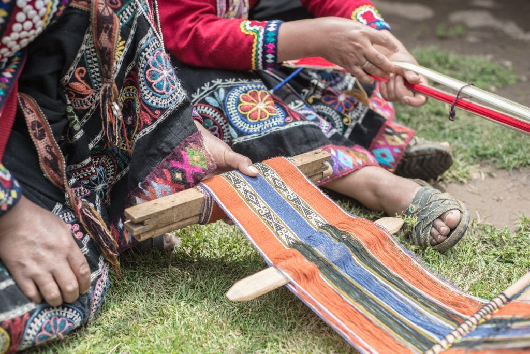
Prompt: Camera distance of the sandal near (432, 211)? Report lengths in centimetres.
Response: 141.1 centimetres, roughly.

